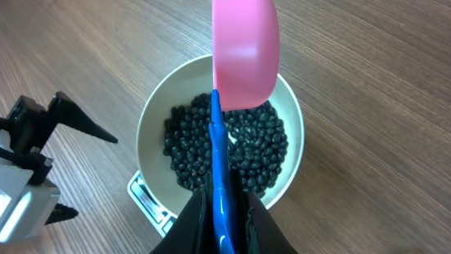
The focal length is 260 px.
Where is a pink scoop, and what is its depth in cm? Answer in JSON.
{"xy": [246, 32], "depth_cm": 12.9}
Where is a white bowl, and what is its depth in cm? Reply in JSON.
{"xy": [188, 81], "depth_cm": 30.3}
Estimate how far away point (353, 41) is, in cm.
33.9
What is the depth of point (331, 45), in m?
0.346
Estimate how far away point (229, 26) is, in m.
0.128
